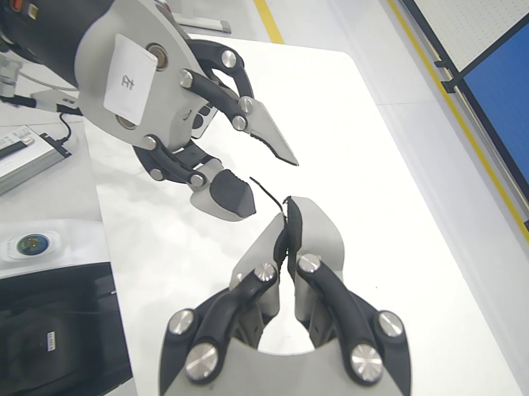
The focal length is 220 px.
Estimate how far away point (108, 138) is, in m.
0.299
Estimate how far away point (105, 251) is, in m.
0.541
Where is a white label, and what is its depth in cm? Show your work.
Pixel: (133, 65)
Endpoints: (122, 117), (137, 44)
Size in the image = sqrt((137 - 122)^2 + (117 - 44)^2) = 75 px
Actual size: about 3.8 cm
Distance = focal length * actual size / size in the image = 220 * 3.8 / 75 = 11.1 cm
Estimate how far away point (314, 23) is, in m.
1.628
